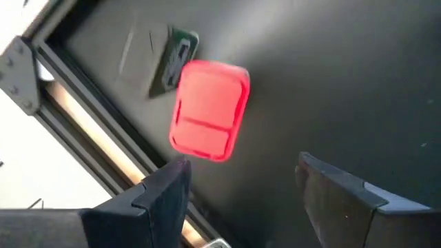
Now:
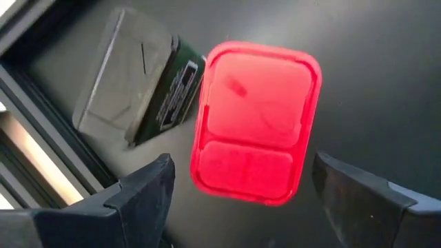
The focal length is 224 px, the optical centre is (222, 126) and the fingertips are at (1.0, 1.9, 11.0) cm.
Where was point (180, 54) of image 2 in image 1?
[175, 37]
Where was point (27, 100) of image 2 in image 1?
[69, 72]
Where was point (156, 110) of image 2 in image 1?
[161, 75]
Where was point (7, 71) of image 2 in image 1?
[52, 49]
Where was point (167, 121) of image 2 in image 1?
[170, 83]
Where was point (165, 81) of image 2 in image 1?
[166, 56]
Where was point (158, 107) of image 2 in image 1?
[163, 72]
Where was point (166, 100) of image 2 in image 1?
[168, 68]
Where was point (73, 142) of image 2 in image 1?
[103, 103]
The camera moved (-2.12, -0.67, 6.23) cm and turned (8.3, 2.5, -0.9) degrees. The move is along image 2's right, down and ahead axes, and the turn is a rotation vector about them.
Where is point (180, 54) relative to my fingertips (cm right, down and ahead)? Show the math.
Same point in image 1: (175, 37)
Lens distortion: small
With the camera's turn undone = (175, 37) rotated by (-8.3, -2.5, 0.9) degrees = (168, 71)
Shift in y = 71 - 54 = 17 px
Pixels from centre = 71 - 126 = -55 px
Depth = (focal length * move down - pixels from centre * move ahead) / shift = (224 * (-0.67) - (-55) * 6.23) / 17 = (-150.08 - (-342.65)) / 17 = 192.57 / 17 = 11.3 cm
Right of the camera = (x - centre x) * depth / focal length = (180 - 222) * 11.3 / 224 = -2.1 cm
Down from the camera = (y - centre y) * depth / focal length = (54 - 126) * 11.3 / 224 = -3.6 cm
Offset = (right, down, depth) - fingertips = (-2.1, -3.6, 11.3) - (1.0, 1.9, 11.0) = (-3.1, -5.5, 0.3) cm
Would closing now pinch that exact spot? no
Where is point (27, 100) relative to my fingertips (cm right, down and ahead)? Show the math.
Same point in image 1: (69, 72)
Lens distortion: small
With the camera's turn undone = (69, 72) rotated by (-8.3, -2.5, 0.9) degrees = (59, 102)
Shift in x = 59 - 27 = 32 px
Pixels from centre = 59 - 222 = -163 px
Depth = (focal length * move right - pixels from centre * move ahead) / shift = (224 * (-2.12) - (-163) * 6.23) / 32 = (-474.88 - (-1015.49)) / 32 = 540.61 / 32 = 16.9 cm
Right of the camera: about -14.9 cm
Down from the camera: about -2.0 cm
Offset = (right, down, depth) - fingertips = (-14.9, -2.0, 16.9) - (1.0, 1.9, 11.0) = (-15.9, -3.9, 5.9) cm
Would closing now pinch that exact spot? no
